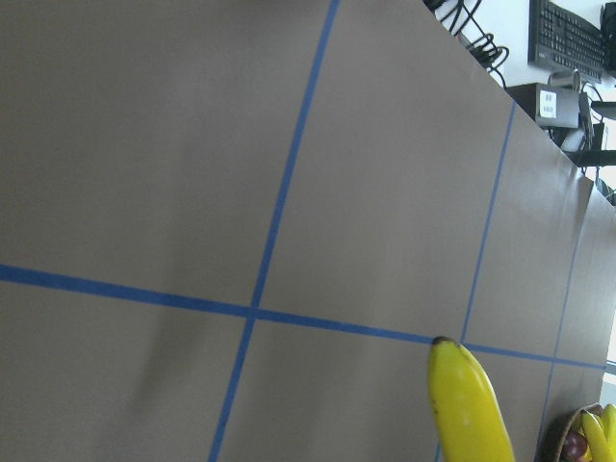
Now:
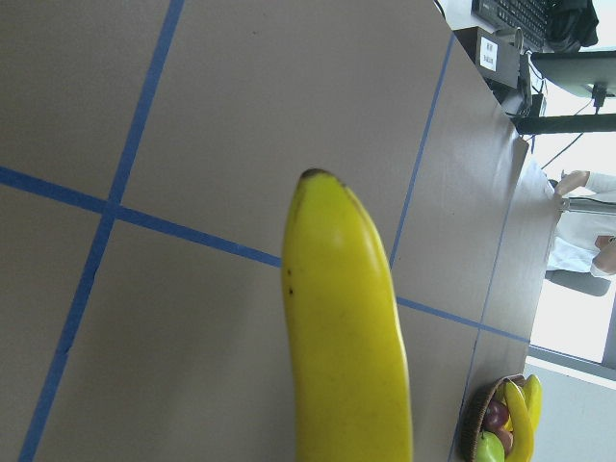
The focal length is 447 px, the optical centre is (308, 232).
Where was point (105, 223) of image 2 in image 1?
[249, 324]
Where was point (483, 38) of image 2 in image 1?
[542, 91]
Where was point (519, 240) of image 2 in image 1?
[589, 272]
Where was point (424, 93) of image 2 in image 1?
[490, 160]
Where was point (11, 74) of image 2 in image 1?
[190, 230]
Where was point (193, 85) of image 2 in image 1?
[307, 205]
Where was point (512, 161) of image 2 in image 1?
[577, 200]
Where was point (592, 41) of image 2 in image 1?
out of view
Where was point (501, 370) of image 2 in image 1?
[578, 399]
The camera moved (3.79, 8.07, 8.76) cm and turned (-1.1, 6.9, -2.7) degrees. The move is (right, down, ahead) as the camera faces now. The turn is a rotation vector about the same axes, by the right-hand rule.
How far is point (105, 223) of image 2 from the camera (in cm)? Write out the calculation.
Same point in image 1: (249, 324)
Lens distortion: small
With the camera's turn undone = (249, 324) rotated by (1.1, -6.9, 2.7) degrees = (189, 313)
Parallax in y = 313 - 223 = 90 px
Pixels from centre = 313 - 232 = 81 px
Depth = (focal length * move down - pixels from centre * move ahead) / parallax = (447 * 8.07 - 81 * 8.76) / 90 = (3607.29 - 709.56) / 90 = 2897.73 / 90 = 32.2 cm
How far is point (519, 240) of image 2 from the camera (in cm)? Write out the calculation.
Same point in image 1: (589, 272)
Lens distortion: small
With the camera's turn undone = (589, 272) rotated by (1.1, -6.9, 2.7) degrees = (517, 272)
Parallax in y = 272 - 240 = 32 px
Pixels from centre = 272 - 232 = 40 px
Depth = (focal length * move down - pixels from centre * move ahead) / parallax = (447 * 8.07 - 40 * 8.76) / 32 = (3607.29 - 350.4) / 32 = 3256.89 / 32 = 101.8 cm
